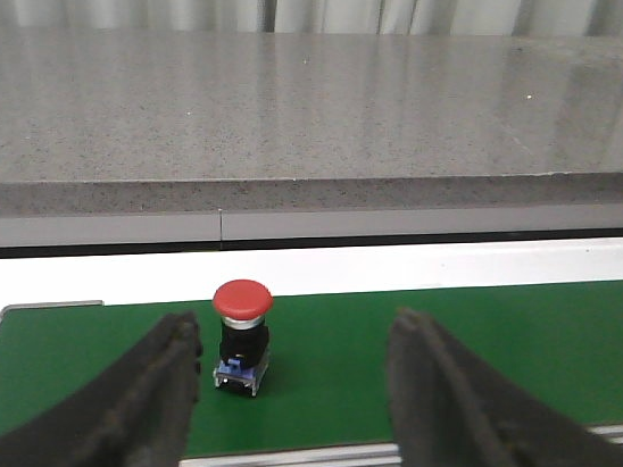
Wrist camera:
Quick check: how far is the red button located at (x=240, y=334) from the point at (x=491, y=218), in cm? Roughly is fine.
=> Around 42 centimetres.
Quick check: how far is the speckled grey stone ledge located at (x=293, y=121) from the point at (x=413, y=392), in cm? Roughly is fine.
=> Around 65 centimetres.
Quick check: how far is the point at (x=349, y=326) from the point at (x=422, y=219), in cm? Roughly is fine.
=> Around 25 centimetres.
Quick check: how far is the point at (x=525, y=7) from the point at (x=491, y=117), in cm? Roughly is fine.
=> Around 50 centimetres.
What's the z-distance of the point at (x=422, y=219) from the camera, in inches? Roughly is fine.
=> Around 26 inches.
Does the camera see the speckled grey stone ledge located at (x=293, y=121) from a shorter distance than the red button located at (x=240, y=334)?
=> No.
